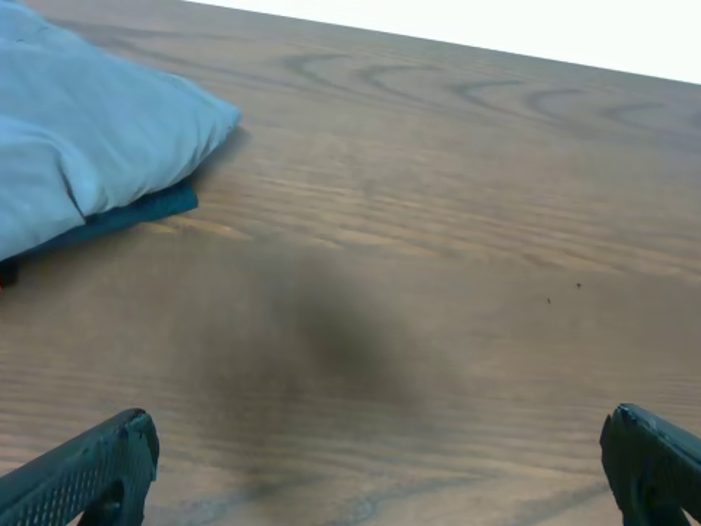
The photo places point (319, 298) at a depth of 37.6 centimeters.
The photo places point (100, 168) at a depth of 31.2 centimeters.
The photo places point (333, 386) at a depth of 33.8 centimeters.
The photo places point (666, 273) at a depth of 43.5 centimeters.
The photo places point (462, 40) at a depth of 60.9 centimeters.
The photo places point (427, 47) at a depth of 59.5 centimeters.
